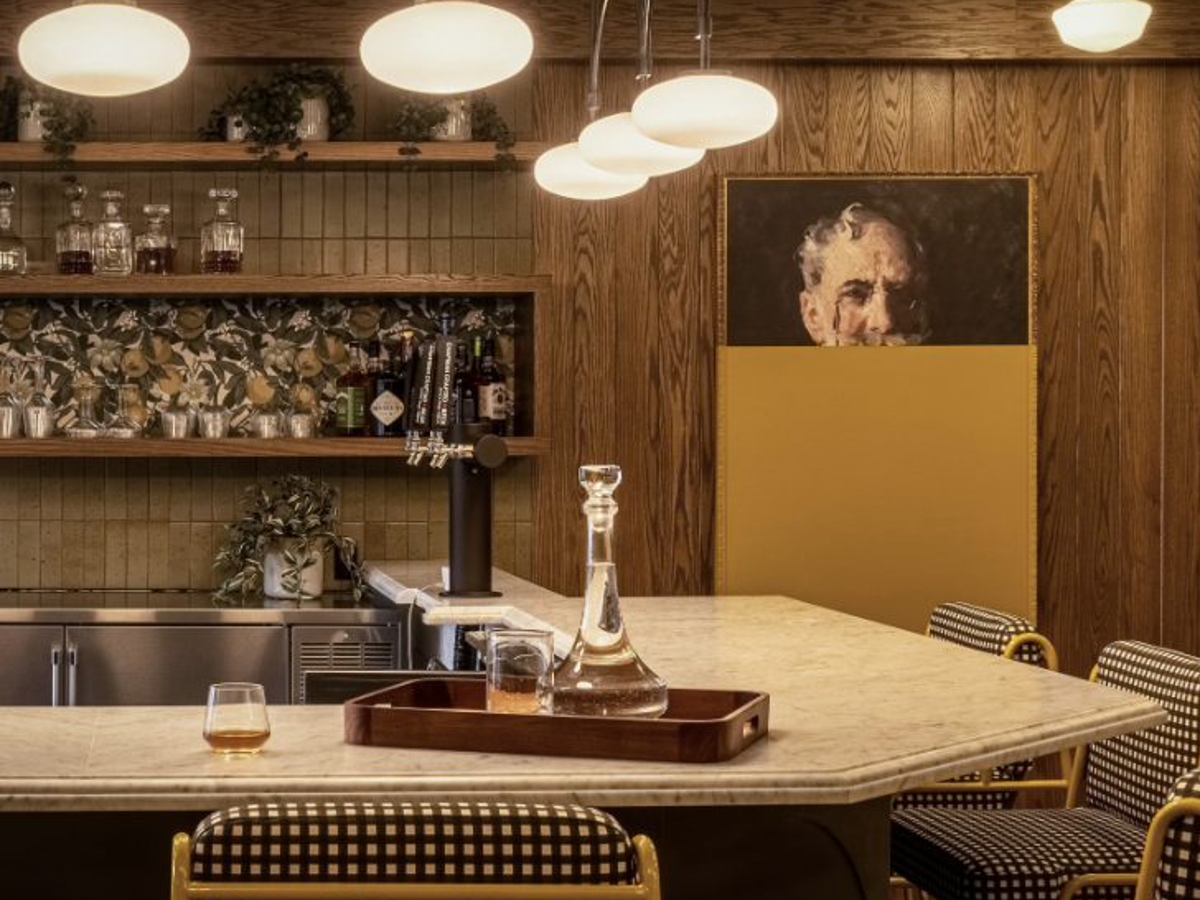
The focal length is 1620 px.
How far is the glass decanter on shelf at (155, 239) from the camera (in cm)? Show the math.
Opposite edges: (155, 204), (155, 274)
Real size ≈ 21.2 cm
Size in pixels = 274 − 204 = 70 px
Depth = focal length × real size / size in pixels = 1620 × 21.2 / 70 = 490.6 cm
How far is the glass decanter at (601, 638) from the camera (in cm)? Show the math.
Opposite edges: (611, 464), (609, 716)
Real size ≈ 32.5 cm
Size in pixels = √((611 − 609)² + (716 − 464)²) = 252 px
Depth = focal length × real size / size in pixels = 1620 × 32.5 / 252 = 208.9 cm
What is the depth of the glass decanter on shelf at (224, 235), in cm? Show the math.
Opposite edges: (221, 188), (221, 273)
Real size ≈ 25.9 cm
Size in pixels = 273 − 188 = 85 px
Depth = focal length × real size / size in pixels = 1620 × 25.9 / 85 = 493.6 cm
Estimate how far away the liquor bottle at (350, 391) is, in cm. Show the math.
Opposite edges: (353, 346), (352, 436)
Real size ≈ 27.6 cm
Size in pixels = √((353 − 352)² + (436 − 346)²) = 90 px
Depth = focal length × real size / size in pixels = 1620 × 27.6 / 90 = 496.8 cm
